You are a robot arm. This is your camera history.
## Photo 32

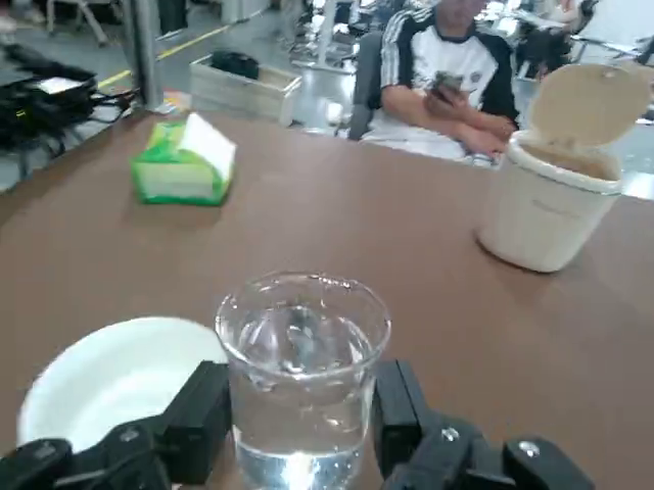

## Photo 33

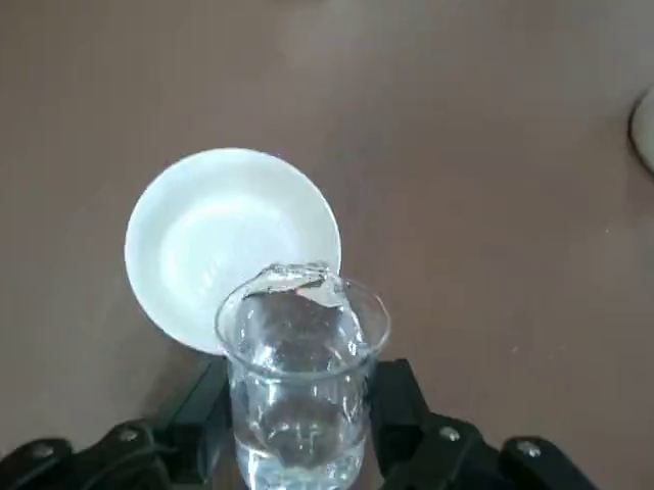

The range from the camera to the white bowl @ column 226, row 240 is 0.25 m.
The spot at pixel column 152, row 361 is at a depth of 0.24 m.
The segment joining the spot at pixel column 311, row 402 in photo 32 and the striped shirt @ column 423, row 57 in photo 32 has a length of 1.30 m.
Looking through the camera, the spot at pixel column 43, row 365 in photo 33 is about 0.22 m away.
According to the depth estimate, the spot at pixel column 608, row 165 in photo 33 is 0.40 m from the camera.
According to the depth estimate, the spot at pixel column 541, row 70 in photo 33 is 0.40 m from the camera.
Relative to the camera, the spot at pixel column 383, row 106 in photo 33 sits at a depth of 0.33 m.
